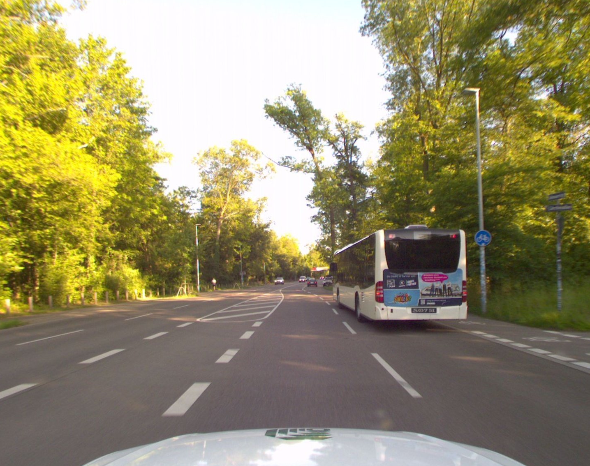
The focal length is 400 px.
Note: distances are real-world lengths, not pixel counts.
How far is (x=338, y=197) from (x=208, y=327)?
40.2m

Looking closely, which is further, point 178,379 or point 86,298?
point 86,298

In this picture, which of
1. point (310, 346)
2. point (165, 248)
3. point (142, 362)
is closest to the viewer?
point (142, 362)

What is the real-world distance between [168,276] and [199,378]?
134ft

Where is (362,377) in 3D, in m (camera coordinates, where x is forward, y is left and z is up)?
(6.11, -1.07, -2.27)

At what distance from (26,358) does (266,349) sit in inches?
197

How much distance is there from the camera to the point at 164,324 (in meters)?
14.4

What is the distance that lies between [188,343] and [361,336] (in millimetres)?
4593

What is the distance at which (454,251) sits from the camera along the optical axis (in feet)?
33.4

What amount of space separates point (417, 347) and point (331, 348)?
1960mm

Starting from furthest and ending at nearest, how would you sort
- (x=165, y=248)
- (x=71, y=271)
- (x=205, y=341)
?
(x=165, y=248), (x=71, y=271), (x=205, y=341)

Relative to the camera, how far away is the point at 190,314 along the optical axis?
716 inches

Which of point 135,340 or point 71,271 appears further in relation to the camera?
point 71,271

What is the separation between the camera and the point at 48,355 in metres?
8.34

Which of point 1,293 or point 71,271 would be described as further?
point 71,271

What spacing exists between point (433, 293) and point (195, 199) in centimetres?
6384

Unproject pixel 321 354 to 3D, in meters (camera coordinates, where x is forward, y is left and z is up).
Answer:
(8.14, -0.54, -2.51)

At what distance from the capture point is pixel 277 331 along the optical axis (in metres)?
12.1

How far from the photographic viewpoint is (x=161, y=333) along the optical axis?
11903 mm

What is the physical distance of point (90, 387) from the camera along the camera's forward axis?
5.73m

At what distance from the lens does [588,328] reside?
435 inches

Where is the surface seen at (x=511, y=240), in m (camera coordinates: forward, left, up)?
(18.52, -9.97, -0.37)

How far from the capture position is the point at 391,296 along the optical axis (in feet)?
33.0
